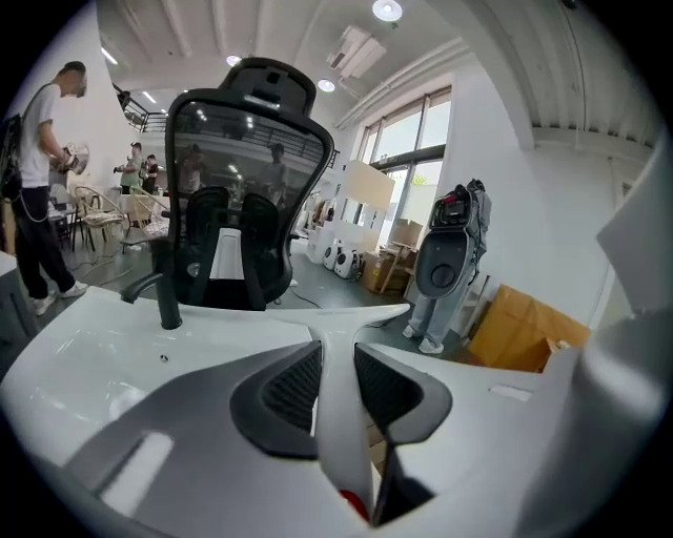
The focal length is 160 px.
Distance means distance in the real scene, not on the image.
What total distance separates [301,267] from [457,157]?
116.37 inches

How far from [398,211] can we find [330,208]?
2.38m

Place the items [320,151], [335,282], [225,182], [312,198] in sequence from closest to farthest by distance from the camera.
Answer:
1. [225,182]
2. [320,151]
3. [335,282]
4. [312,198]

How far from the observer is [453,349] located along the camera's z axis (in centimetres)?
124.9

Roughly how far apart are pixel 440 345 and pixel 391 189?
2866 millimetres

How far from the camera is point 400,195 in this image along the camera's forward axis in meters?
3.19

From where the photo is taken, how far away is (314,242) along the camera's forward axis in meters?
2.84

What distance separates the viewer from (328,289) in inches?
73.84

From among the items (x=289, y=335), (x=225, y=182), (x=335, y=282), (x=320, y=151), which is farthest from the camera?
(x=335, y=282)

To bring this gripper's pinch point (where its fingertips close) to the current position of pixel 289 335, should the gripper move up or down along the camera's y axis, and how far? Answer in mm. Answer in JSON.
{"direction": "down", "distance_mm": 96}

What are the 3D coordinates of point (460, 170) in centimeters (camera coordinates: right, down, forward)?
(179.8, -142.0, 174.1)

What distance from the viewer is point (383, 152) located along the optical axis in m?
3.83

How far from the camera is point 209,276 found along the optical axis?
1.314 feet

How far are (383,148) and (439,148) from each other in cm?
208.0

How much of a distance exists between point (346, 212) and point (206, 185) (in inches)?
202.49

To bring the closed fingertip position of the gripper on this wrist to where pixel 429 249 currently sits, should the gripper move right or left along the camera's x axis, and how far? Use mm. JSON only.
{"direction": "right", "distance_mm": 605}

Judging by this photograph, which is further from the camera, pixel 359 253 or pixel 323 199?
pixel 323 199

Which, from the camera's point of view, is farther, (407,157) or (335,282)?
(407,157)

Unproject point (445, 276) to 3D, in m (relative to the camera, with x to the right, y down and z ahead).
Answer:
(0.652, 0.050, 0.840)

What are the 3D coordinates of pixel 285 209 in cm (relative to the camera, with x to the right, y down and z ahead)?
(-17.5, -20.6, 52.2)

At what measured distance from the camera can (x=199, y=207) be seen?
1.245 feet

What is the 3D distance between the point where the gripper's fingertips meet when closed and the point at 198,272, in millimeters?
513

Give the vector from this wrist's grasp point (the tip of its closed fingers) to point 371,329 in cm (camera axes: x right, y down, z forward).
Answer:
(29.7, 46.6, 117.6)

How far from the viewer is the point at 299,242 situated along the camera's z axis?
428.3 cm

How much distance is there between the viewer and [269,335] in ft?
1.03

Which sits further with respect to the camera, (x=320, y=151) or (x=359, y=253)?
(x=359, y=253)

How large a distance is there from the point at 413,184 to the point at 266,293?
11.658 ft
